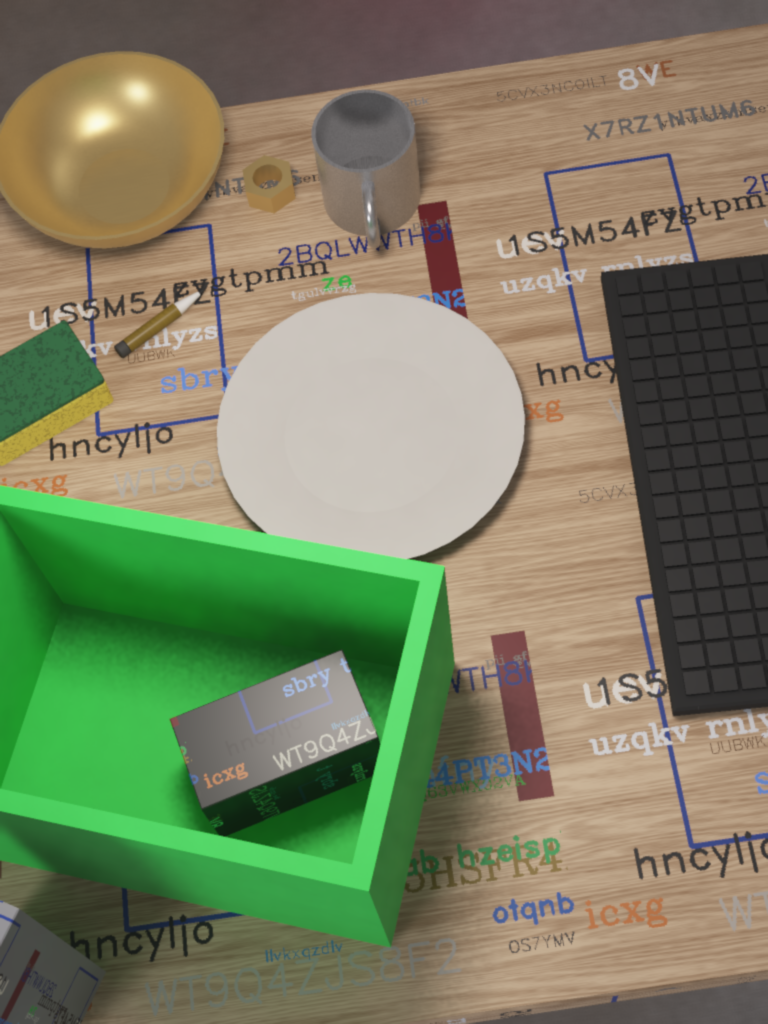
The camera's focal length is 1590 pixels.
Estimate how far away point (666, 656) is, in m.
1.09
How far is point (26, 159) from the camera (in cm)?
129.7
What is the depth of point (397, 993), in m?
1.02
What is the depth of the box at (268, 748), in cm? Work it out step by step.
True size ~ 12.0 cm
Endpoints: (191, 780), (366, 709)
Apparent size = sqrt((366 - 191)**2 + (780 - 709)**2) = 189 px
Depth = focal length * true size / apparent size = 1590 * 12.0 / 189 = 101.0 cm
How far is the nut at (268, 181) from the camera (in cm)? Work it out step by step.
True size ~ 4.9 cm
Endpoints: (264, 155), (273, 212)
Apparent size = sqrt((273 - 264)**2 + (212 - 155)**2) = 58 px
Depth = focal length * true size / apparent size = 1590 * 4.9 / 58 = 134.3 cm
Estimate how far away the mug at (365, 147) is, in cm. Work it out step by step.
True size ~ 11.2 cm
Endpoints: (355, 91), (381, 234)
Apparent size = sqrt((381 - 355)**2 + (234 - 91)**2) = 145 px
Depth = focal length * true size / apparent size = 1590 * 11.2 / 145 = 122.8 cm
